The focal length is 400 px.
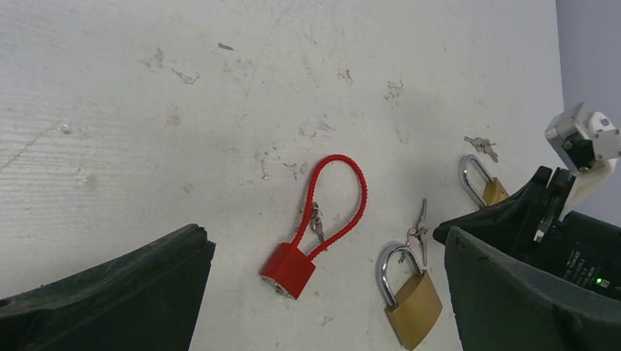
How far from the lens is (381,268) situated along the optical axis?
0.38m

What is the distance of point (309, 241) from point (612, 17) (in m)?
0.81

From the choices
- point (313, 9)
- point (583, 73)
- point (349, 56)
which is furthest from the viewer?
point (583, 73)

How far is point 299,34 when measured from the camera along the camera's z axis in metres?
0.35

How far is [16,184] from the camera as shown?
0.22 m

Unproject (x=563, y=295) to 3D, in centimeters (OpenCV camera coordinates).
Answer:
(5.3, 2.5, 7.8)

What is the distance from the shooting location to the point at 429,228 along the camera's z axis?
0.44m

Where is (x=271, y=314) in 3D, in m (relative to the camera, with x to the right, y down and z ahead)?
(-0.030, 0.108, 0.304)

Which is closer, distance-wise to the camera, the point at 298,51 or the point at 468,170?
the point at 298,51

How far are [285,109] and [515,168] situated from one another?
42.4cm

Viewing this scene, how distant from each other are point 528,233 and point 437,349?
200 millimetres

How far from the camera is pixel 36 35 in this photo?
232 millimetres

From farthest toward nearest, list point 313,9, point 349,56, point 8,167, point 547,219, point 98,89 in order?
point 349,56 > point 313,9 > point 547,219 > point 98,89 > point 8,167

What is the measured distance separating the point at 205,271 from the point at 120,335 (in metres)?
0.05

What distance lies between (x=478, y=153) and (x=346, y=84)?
246 mm

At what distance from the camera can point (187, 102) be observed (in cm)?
28.1

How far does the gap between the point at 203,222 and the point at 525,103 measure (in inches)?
22.63

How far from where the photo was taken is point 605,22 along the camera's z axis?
0.74 m

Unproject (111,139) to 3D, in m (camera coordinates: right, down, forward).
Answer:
(-0.121, -0.021, 0.250)

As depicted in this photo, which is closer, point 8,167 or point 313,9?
point 8,167

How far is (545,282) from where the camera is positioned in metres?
0.09

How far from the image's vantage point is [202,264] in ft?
0.47

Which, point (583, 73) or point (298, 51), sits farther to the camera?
point (583, 73)
